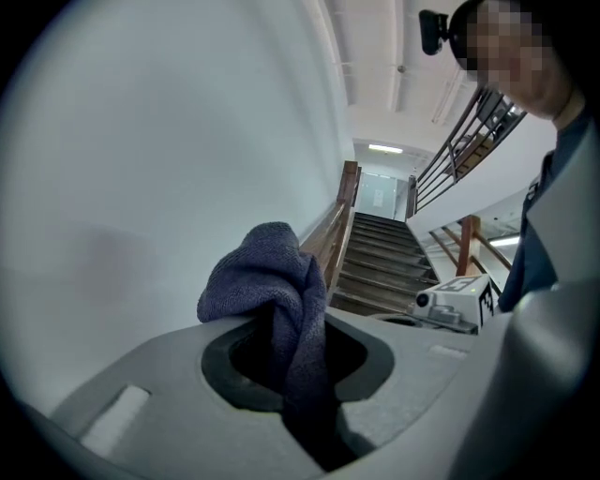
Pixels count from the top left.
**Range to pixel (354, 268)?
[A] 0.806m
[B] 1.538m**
[B]

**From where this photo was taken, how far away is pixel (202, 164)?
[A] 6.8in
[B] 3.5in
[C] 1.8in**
[A]

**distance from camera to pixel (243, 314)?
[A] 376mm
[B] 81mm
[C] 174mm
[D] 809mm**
[B]

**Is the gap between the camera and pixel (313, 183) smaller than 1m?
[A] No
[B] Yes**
[B]

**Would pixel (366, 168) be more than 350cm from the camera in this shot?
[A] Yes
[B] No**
[A]

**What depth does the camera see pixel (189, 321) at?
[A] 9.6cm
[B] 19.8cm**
[B]

